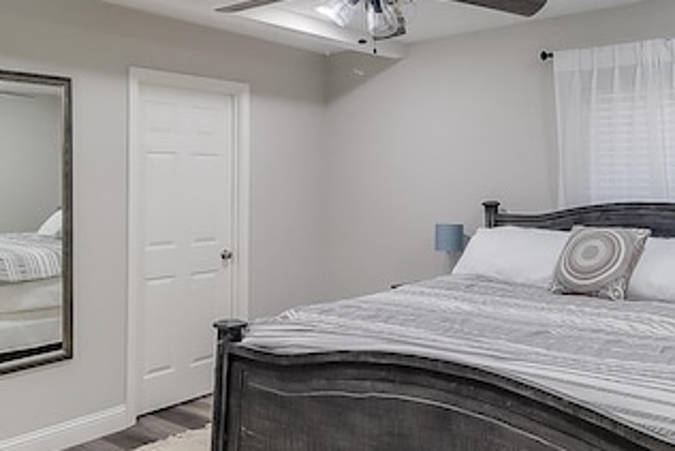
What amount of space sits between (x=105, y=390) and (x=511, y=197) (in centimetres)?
265

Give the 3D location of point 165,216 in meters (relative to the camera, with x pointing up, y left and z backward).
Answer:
(0.06, 1.02, -4.28)

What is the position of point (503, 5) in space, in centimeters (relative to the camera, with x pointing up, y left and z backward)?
(82, -62, -245)

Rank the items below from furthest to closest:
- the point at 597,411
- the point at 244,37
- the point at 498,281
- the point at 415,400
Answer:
1. the point at 244,37
2. the point at 498,281
3. the point at 415,400
4. the point at 597,411

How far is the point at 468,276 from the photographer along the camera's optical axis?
3674 mm

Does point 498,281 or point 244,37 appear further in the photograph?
point 244,37

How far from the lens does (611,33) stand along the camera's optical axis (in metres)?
3.80

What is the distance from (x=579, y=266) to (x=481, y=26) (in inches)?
74.2

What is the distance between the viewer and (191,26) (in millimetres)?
4278

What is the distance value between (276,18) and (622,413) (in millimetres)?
3265

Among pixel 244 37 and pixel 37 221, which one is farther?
pixel 244 37

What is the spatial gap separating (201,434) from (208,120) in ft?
6.33

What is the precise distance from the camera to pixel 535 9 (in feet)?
8.04

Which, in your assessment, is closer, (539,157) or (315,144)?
(539,157)

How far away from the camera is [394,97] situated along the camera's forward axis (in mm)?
4884

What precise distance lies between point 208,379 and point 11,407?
1.25m

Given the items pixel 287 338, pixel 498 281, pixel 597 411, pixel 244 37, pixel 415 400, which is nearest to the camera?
pixel 597 411

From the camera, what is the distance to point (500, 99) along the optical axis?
14.1 ft

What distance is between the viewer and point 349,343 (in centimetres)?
226

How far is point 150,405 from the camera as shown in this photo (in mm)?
4269

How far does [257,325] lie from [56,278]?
163cm

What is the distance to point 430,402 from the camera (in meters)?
1.94

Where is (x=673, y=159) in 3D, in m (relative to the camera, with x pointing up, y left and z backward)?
(0.36, -1.84, -3.51)
